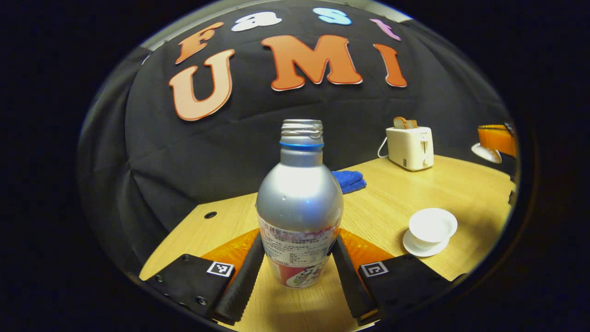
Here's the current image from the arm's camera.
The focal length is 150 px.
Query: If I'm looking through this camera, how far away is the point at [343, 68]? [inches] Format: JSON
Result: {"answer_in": 16.9}
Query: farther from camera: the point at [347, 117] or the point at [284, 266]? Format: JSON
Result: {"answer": "point at [347, 117]"}
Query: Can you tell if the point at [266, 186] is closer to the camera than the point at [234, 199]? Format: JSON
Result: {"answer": true}
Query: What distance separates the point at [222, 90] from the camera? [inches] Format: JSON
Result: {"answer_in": 15.4}
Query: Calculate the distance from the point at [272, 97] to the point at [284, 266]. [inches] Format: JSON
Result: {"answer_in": 19.6}
